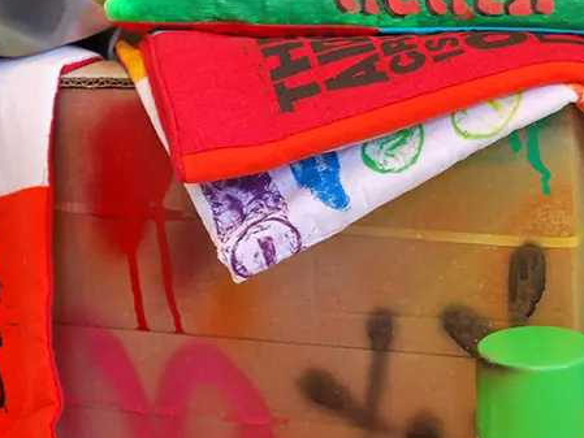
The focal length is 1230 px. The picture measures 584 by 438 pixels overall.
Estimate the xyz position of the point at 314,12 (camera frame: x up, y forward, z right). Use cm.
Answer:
(13, 78, 1)

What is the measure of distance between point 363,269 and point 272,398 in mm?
113

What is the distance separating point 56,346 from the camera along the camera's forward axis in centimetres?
85

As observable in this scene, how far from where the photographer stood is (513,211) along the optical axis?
0.71 m

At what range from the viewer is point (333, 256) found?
75 cm

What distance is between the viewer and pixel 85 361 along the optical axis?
84cm

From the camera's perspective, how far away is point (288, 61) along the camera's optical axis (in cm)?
73

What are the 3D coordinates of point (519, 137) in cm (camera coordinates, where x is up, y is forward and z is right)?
(5, 70, 13)

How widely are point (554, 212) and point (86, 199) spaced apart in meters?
0.30

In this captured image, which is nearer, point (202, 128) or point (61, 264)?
point (202, 128)

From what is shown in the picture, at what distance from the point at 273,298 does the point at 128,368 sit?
0.41 feet

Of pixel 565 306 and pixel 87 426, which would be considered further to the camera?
pixel 87 426

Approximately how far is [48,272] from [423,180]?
0.26 meters

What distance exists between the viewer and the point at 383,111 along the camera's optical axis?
0.68 meters

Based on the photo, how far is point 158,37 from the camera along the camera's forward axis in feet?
2.58

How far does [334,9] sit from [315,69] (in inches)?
2.8

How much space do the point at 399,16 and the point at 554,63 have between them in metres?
0.12

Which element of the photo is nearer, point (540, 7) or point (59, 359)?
point (540, 7)

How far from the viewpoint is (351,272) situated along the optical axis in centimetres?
75

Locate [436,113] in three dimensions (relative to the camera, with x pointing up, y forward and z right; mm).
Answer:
(57, 678, 79)

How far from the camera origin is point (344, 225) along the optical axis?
699 millimetres
